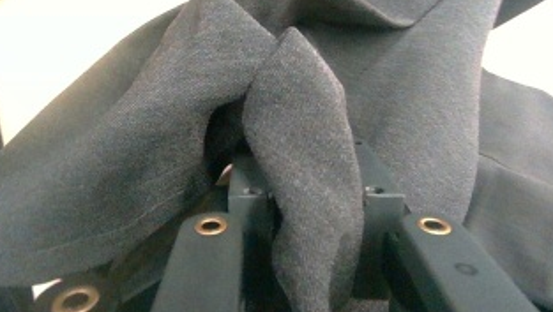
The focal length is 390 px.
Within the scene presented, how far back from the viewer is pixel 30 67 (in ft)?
1.016

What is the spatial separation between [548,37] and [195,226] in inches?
19.18

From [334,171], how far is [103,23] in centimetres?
33.7

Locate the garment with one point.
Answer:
(306,161)

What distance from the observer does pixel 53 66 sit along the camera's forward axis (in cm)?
31.4

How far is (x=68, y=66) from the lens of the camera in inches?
12.44

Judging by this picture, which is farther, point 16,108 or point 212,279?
point 16,108

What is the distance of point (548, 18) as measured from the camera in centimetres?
43.7

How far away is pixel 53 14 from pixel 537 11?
51.5cm

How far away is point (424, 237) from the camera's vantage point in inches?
2.75

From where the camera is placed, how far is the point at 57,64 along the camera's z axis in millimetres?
315

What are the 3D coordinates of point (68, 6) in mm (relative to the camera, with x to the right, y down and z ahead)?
(-197, -142, 349)

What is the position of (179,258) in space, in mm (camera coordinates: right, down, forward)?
(-16, 17, 63)

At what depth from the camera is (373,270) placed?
8.4 cm

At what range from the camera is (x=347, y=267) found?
0.262 feet

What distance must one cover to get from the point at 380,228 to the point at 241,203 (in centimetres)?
3.0
